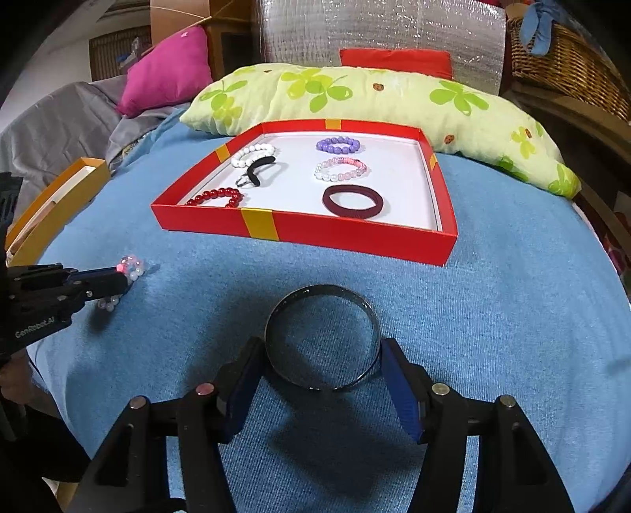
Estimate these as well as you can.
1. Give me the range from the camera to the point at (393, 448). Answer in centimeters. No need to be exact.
9 centimeters.
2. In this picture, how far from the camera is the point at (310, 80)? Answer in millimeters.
328 millimeters.
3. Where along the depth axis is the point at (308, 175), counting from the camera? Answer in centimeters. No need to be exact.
24 centimeters.
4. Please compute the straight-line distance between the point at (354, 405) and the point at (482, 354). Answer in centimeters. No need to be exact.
8 centimeters.
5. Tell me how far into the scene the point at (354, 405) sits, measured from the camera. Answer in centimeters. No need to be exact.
11 centimeters.
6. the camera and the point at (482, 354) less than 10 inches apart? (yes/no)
Yes.
